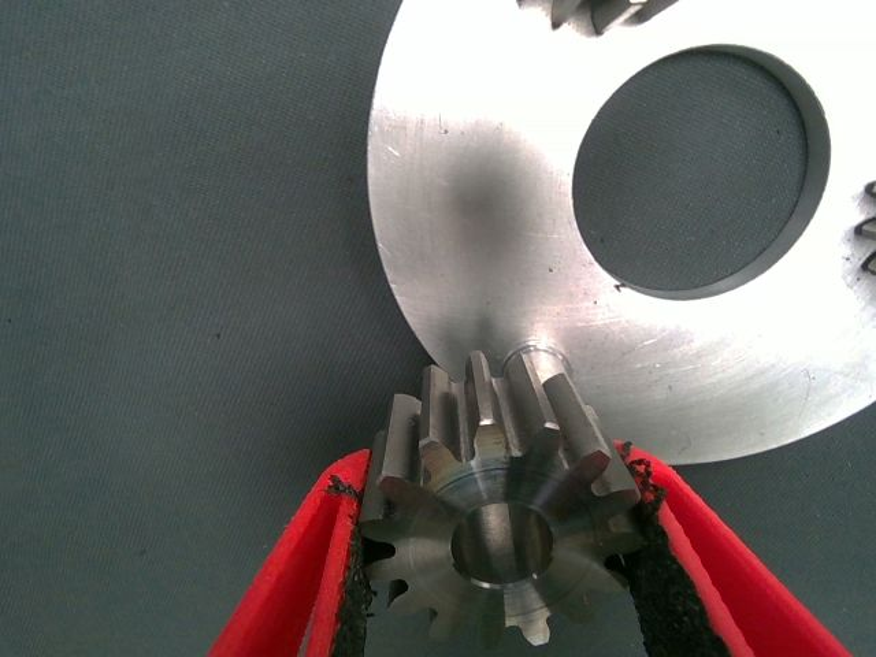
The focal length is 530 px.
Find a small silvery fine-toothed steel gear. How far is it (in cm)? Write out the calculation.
Pixel: (500, 496)
Edge pixels: (362, 502), (639, 494)
Span in pixels = sqrt((639 - 362)^2 + (502 - 494)^2) = 277 px
Actual span ≈ 4.0 cm
Depth = focal length * actual span / span in pixels = 530 * 4.0 / 277 = 7.7 cm
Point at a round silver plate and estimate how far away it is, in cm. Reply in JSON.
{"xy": [741, 368], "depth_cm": 12.0}
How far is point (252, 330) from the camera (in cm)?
13.4
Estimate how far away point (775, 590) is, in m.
0.063
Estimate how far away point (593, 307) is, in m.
0.118
